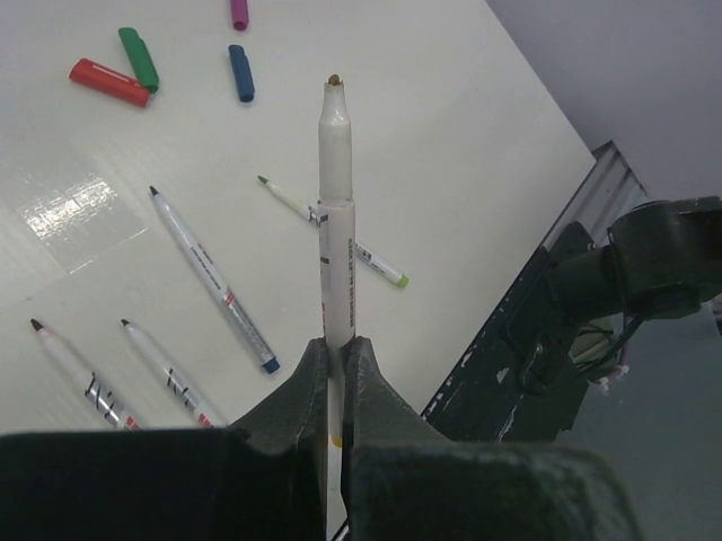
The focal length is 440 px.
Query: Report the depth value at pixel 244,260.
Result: Close to 28.4 cm.
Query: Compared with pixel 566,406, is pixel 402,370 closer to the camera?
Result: yep
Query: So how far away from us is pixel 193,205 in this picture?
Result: I'd say 27.7 cm.
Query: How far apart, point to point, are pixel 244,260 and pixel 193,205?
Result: They're about 4.7 cm apart.
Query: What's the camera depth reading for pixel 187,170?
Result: Close to 28.2 cm.
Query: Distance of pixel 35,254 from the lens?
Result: Roughly 22.5 cm.
